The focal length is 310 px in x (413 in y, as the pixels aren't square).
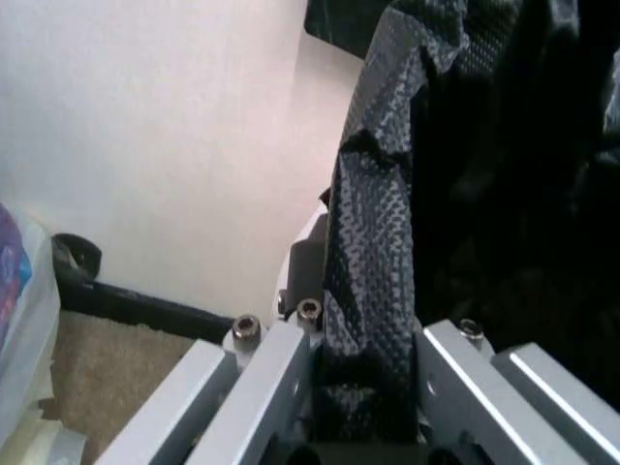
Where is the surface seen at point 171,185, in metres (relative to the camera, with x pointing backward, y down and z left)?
(-0.400, -0.048, 0.175)

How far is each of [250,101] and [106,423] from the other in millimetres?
363

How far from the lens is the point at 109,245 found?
43.9 centimetres

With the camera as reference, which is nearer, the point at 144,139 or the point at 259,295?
the point at 144,139

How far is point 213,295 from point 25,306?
221mm

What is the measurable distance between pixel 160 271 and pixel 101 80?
0.210 m

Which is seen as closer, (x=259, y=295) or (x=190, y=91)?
(x=190, y=91)

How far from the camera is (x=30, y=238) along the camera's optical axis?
0.388 metres

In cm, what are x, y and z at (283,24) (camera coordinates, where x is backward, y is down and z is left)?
(-32.0, -16.2, 2.6)

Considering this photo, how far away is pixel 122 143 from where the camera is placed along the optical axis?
1.220 feet

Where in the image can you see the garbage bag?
(484, 194)

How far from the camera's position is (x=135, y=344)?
48.1cm

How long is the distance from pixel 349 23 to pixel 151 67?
0.211 metres

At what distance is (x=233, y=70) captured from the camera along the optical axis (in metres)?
0.339

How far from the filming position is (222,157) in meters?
0.385

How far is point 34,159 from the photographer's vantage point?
14.81 inches

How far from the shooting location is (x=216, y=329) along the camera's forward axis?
0.513 m
